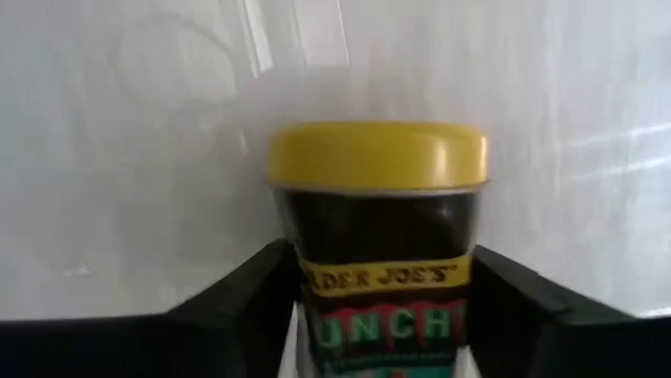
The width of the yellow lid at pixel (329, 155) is 1.4 cm.
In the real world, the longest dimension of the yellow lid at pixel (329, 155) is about 5.1 cm.
